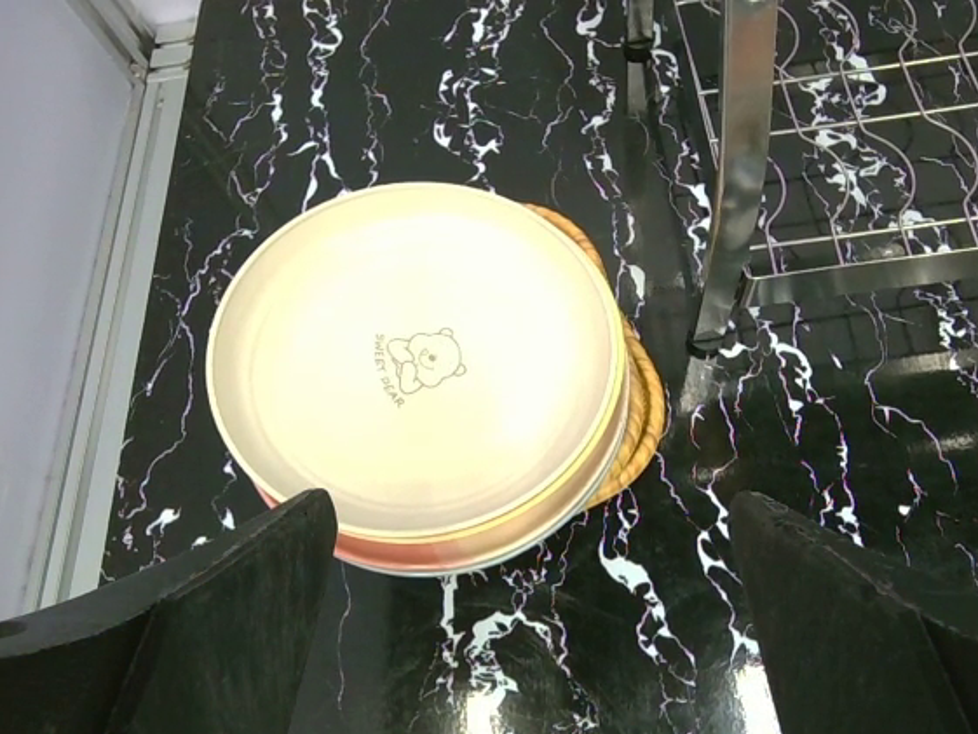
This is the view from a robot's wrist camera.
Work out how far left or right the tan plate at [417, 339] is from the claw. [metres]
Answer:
It comes to 0.067 metres to the left.
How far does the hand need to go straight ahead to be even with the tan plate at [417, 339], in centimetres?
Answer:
It's 18.3 centimetres.
